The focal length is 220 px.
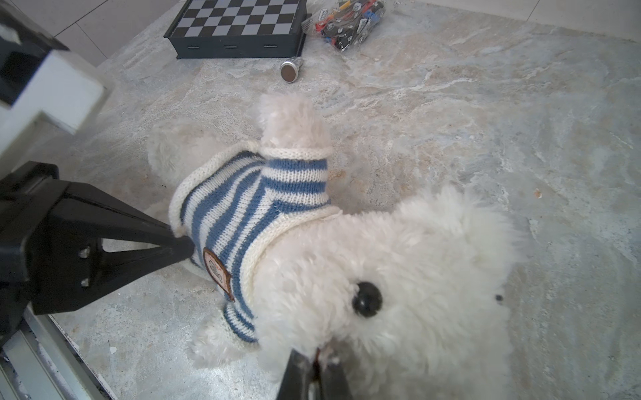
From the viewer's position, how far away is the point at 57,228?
0.397ft

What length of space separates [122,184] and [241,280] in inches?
12.54

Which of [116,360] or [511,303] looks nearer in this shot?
[511,303]

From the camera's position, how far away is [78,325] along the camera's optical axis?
0.837ft

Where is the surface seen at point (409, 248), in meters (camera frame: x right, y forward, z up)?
(0.043, 0.096, -0.014)

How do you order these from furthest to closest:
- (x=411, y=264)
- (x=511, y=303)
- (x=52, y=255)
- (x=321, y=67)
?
(x=321, y=67), (x=511, y=303), (x=52, y=255), (x=411, y=264)

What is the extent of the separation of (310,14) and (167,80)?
29.7 cm

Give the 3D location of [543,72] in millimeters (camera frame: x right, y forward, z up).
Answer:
(328, 317, 188)

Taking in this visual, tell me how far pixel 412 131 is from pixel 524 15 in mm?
312

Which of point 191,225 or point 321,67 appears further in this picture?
point 321,67

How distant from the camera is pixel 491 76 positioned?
32.6cm

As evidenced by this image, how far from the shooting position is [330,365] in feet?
0.240

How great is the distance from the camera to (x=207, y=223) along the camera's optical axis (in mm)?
155

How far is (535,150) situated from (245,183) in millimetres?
342

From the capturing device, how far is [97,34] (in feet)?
1.634

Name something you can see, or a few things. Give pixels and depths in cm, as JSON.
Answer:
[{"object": "sleeve", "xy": [294, 173], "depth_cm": 13.3}]

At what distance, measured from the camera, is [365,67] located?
0.365 m

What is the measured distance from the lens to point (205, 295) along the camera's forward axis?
0.824 ft
